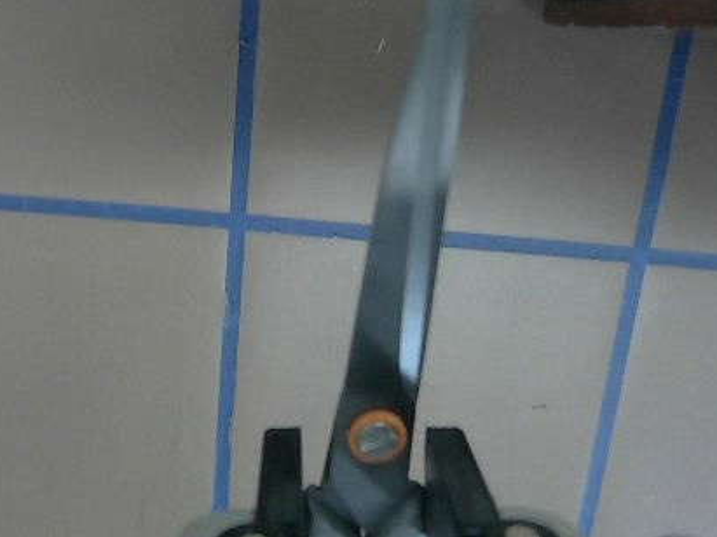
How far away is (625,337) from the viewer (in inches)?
19.94

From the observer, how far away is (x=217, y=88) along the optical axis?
0.442 meters

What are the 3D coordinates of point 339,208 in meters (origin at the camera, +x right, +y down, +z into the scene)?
(-0.011, -0.035, 0.467)

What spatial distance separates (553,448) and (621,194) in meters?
0.165

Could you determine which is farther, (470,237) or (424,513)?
(470,237)

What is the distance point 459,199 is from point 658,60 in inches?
5.31

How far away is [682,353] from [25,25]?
0.431 m

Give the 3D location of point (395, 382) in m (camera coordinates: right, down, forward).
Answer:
(0.007, 0.021, 0.151)

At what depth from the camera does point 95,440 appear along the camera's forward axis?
48.7 cm

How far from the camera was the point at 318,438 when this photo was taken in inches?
19.76

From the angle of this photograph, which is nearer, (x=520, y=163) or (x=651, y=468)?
(x=520, y=163)

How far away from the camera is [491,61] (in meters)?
0.454

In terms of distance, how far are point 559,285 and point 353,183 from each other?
0.456ft

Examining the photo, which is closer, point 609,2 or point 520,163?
point 609,2

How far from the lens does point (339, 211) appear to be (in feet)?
1.533

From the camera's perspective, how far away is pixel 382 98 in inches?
17.84

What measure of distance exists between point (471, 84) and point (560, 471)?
9.86 inches

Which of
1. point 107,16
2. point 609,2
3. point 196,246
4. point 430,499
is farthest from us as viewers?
point 196,246

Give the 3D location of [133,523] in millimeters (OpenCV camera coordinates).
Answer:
(-142, 161, 504)

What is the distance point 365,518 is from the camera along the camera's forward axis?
154mm

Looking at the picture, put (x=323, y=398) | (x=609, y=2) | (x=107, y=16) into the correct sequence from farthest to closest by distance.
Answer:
(x=323, y=398)
(x=107, y=16)
(x=609, y=2)

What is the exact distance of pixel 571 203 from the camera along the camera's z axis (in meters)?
0.480

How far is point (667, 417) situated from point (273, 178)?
0.949 ft
